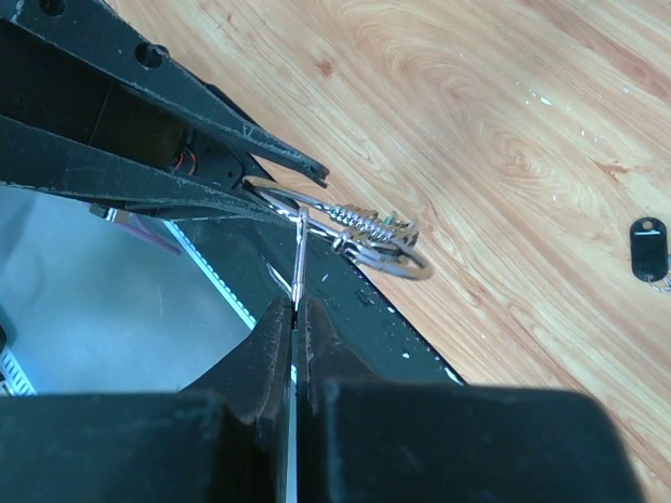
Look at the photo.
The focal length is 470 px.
* **estimated depth of point (331, 147):** 45.5 cm.
* **estimated depth of point (436, 186):** 42.3 cm.
* **estimated depth of point (86, 81):** 15.9 cm.
* **estimated depth of point (12, 234):** 62.0 cm.
